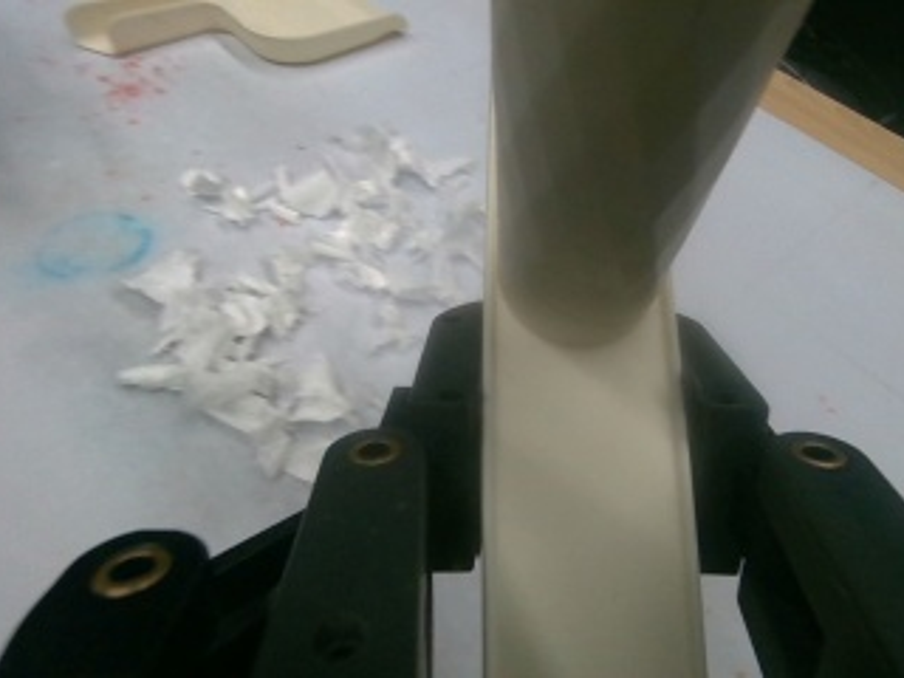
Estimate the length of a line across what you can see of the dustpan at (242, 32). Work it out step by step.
Real size ≈ 20.2 cm
Endpoints: (72, 32), (399, 32)
Apparent size = 399 - 72 = 327 px
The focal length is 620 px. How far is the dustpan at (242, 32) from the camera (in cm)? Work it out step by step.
Depth = focal length · real size / apparent size = 620 · 20.2 / 327 = 38.3 cm
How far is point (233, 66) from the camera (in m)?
0.388
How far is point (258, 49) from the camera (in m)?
0.391
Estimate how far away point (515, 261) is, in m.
0.089
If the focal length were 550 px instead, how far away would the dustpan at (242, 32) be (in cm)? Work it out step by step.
Depth = focal length · real size / apparent size = 550 · 20.2 / 327 = 34.0 cm
